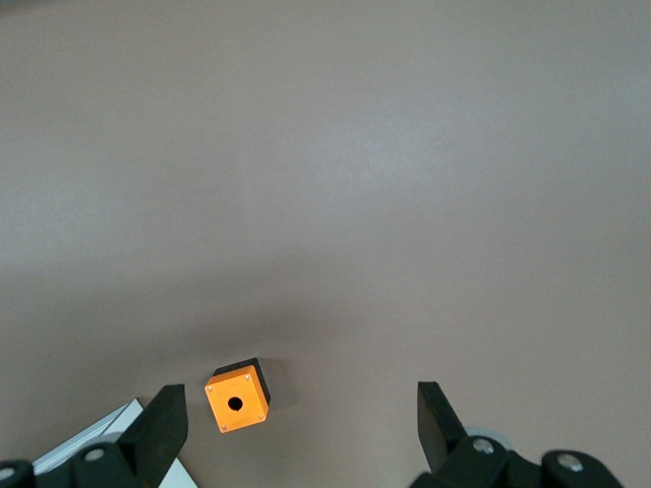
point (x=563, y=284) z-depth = 63 centimeters
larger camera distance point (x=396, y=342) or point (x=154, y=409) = point (x=396, y=342)
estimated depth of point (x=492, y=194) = 61 centimeters
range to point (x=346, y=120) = 59 centimeters
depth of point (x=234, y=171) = 60 centimeters
